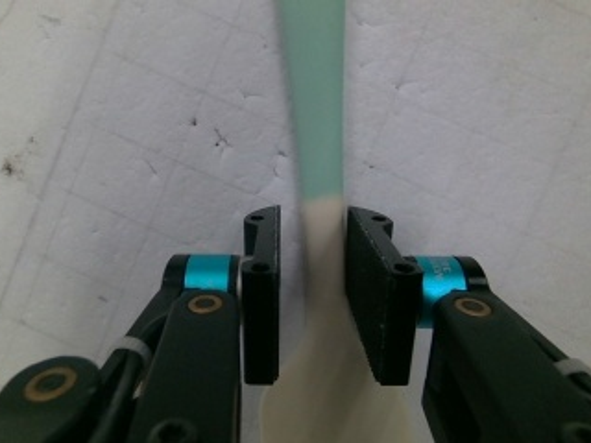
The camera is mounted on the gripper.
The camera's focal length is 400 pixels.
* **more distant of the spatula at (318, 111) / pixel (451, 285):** The spatula at (318, 111).
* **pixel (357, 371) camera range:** 10.0 cm.
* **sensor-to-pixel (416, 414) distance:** 10.2 cm.
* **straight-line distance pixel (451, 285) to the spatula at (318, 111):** 5.8 cm.
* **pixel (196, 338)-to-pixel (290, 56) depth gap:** 4.8 cm.
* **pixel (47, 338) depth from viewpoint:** 11.0 cm.
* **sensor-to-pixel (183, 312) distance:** 6.5 cm.
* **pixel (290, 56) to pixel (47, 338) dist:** 10.4 cm.
